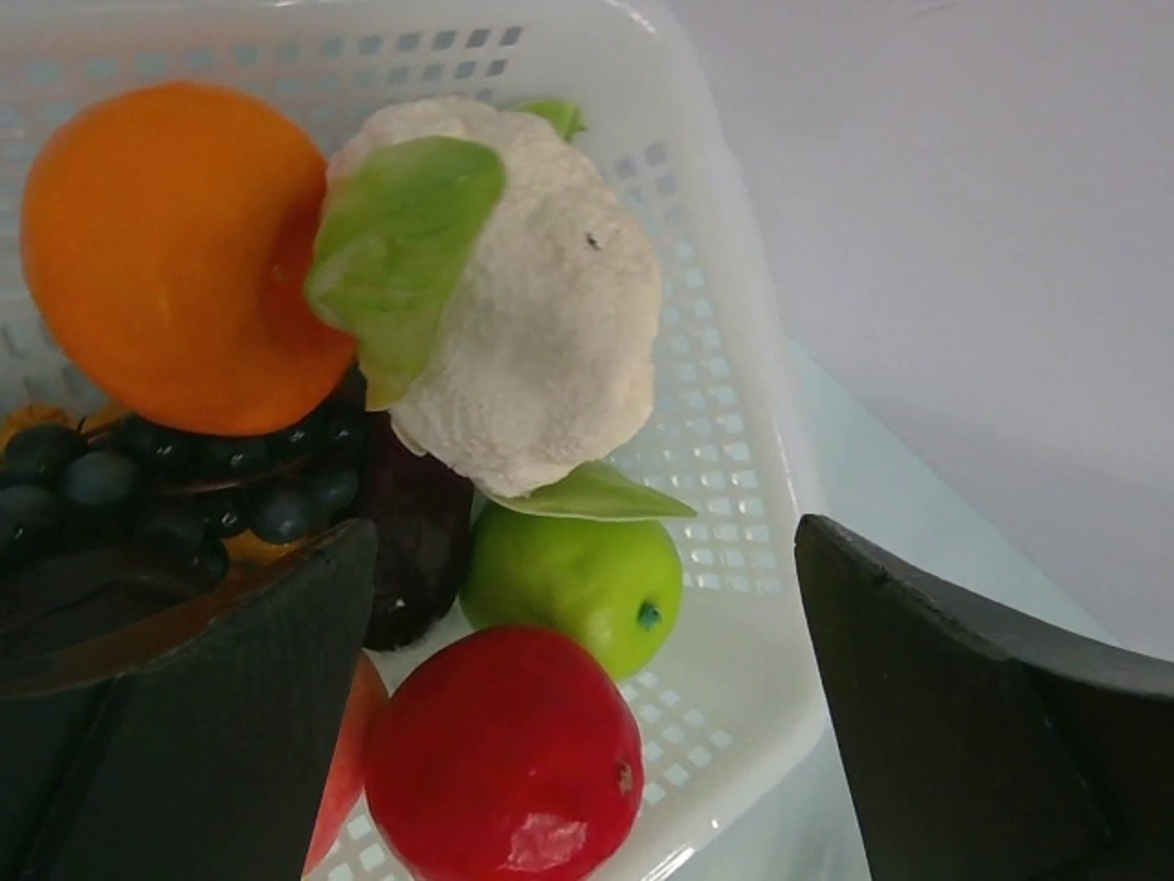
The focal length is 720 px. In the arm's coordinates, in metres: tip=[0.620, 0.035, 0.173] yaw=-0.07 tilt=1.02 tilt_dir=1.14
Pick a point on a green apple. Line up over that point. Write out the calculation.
Green apple: pixel (578, 580)
Going straight down, the gripper lands at: (437, 510)
Gap right in the picture ≈ 0.041 m
Gap up in the picture ≈ -0.023 m
Picture right, in the arm's axes = (cos(yaw), sin(yaw)) = (cos(-0.07), sin(-0.07)) = (0.998, -0.070)
Picture up, in the arm's axes = (-sin(yaw), cos(yaw)) = (0.070, 0.998)
Move = gap right * picture right + gap up * picture up = 0.041 * (0.998, -0.070) + (-0.023) * (0.070, 0.998) = (0.039, -0.026) m
Target = tip + move = (0.620, 0.035) + (0.039, -0.026) = (0.659, 0.009) m
Length of the move = sqrt(0.039^2 + (-0.026)^2) = 0.047 m
Already lined up (within 0.02 m)? 0.047 >= 0.02, so no
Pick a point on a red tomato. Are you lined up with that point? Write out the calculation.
Red tomato: pixel (505, 757)
Going straight down, the gripper lands at: (437, 510)
Gap right in the picture ≈ -0.004 m
Gap up in the picture ≈ -0.057 m
Picture right, in the arm's axes = (cos(yaw), sin(yaw)) = (cos(-0.07), sin(-0.07)) = (0.998, -0.070)
Picture up, in the arm's axes = (-sin(yaw), cos(yaw)) = (0.070, 0.998)
Move = gap right * picture right + gap up * picture up = -0.004 * (0.998, -0.070) + (-0.057) * (0.070, 0.998) = (-0.008, -0.057) m
Target = tip + move = (0.620, 0.035) + (-0.008, -0.057) = (0.612, -0.022) m
Length of the move = sqrt((-0.008)^2 + (-0.057)^2) = 0.058 m
Lined up (within 0.02 m)? 0.058 >= 0.02, so no
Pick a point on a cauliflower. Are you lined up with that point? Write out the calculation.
Cauliflower: pixel (553, 331)
Going straight down, the gripper lands at: (437, 510)
Gap right in the picture ≈ 0.006 m
Gap up in the picture ≈ 0.047 m
Picture right, in the arm's axes = (cos(yaw), sin(yaw)) = (cos(-0.07), sin(-0.07)) = (0.998, -0.070)
Picture up, in the arm's axes = (-sin(yaw), cos(yaw)) = (0.070, 0.998)
Move = gap right * picture right + gap up * picture up = 0.006 * (0.998, -0.070) + 0.047 * (0.070, 0.998) = (0.009, 0.046) m
Target = tip + move = (0.620, 0.035) + (0.009, 0.046) = (0.629, 0.081) m
Length of the move = sqrt(0.009^2 + 0.046^2) = 0.047 m
Lined up (within 0.02 m)? 0.047 >= 0.02, so no
